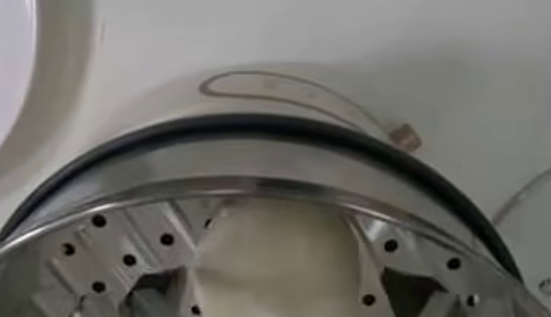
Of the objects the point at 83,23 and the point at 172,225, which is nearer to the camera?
the point at 172,225

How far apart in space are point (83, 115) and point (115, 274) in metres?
0.16

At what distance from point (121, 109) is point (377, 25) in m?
0.19

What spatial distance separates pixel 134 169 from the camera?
233mm

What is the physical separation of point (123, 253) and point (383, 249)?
13.0 cm

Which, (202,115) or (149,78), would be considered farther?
(149,78)

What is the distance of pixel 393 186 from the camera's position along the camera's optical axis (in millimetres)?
228

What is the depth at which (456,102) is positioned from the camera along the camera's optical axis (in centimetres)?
39.4

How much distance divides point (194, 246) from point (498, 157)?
266mm

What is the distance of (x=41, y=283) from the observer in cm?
26.3

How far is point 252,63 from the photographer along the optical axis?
1.232 ft

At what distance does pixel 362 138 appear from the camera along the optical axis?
249 millimetres

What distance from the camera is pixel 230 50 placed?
372 mm

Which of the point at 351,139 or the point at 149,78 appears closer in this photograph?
the point at 351,139

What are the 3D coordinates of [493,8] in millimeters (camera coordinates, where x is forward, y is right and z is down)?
(371, 152, -104)

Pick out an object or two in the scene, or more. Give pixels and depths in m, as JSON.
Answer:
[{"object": "bun", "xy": [272, 267], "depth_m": 0.237}]

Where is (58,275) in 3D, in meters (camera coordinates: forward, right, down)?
(0.261, -0.108, 0.058)

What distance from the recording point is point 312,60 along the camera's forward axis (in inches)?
14.85
